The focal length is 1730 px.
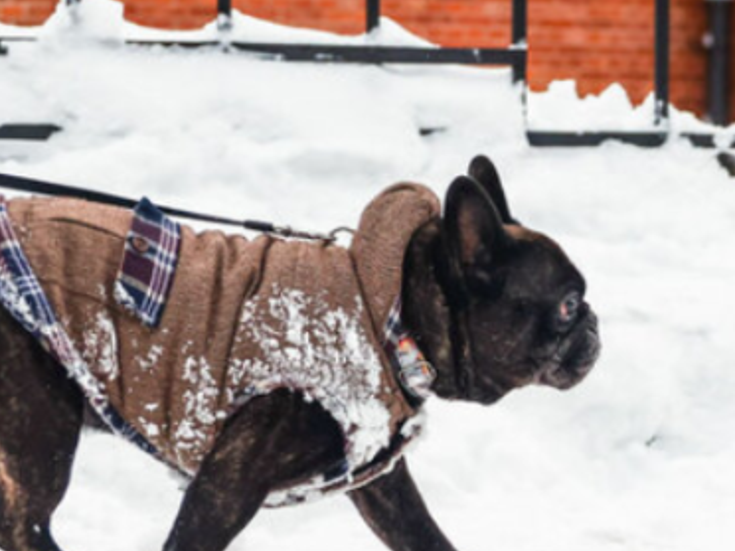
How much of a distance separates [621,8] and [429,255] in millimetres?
10502

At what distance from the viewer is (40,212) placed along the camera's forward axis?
11.5 feet

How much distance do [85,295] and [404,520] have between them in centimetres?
88

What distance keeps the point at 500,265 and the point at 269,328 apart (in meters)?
0.49

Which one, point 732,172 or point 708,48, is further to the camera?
point 708,48

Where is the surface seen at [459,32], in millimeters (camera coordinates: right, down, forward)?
(662, -1765, 12741)

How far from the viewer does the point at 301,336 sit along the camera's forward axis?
3.40 m

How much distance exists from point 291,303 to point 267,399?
0.20 meters

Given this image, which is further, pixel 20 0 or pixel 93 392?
pixel 20 0

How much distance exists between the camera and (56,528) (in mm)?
4353

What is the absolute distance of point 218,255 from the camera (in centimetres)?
353

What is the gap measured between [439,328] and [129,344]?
63cm

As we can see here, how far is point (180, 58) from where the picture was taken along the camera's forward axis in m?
6.18

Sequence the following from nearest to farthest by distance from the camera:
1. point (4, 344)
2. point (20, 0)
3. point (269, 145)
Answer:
point (4, 344) → point (269, 145) → point (20, 0)

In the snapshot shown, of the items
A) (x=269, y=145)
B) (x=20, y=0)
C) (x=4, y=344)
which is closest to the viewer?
(x=4, y=344)

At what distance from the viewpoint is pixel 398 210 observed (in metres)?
3.54

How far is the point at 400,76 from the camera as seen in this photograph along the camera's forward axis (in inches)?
252

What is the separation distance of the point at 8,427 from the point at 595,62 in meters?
10.6

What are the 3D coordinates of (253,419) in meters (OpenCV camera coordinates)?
(-0.22, 0.28, 3.39)

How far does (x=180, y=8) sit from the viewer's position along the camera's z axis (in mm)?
11600

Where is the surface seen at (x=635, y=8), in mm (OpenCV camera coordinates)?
(2071, -2069, 13737)

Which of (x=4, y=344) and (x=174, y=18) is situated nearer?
(x=4, y=344)

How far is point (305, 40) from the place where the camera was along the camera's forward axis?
6.36 meters
